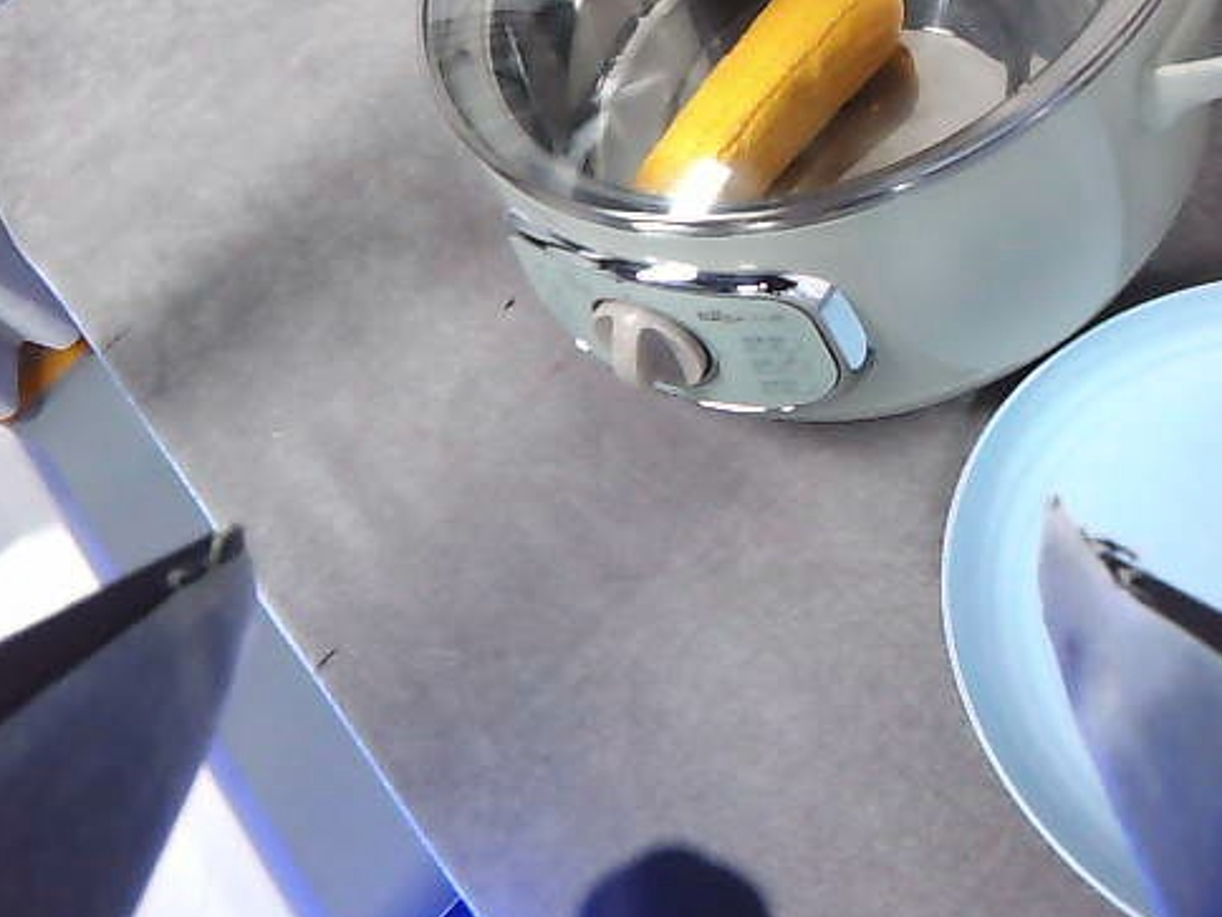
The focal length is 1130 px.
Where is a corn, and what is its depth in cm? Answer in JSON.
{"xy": [834, 18], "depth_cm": 38.0}
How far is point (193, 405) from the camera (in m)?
0.515
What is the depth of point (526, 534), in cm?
42.8
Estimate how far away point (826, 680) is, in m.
0.366
